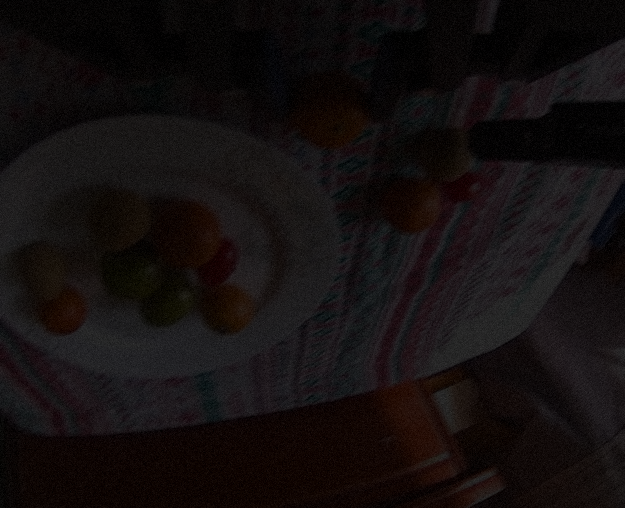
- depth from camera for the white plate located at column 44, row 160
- approx. 14.0 centimeters
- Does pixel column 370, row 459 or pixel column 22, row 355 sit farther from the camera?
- pixel column 370, row 459
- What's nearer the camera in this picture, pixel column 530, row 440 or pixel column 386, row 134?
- pixel column 386, row 134
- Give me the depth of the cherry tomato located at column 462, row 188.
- approx. 22.3 centimeters
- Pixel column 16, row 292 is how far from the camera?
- approx. 18.6 centimeters
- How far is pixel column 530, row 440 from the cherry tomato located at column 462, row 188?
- approx. 47.7 centimeters
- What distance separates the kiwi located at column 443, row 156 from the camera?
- approx. 19.5 centimeters
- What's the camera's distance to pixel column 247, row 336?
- approx. 27.4 centimeters
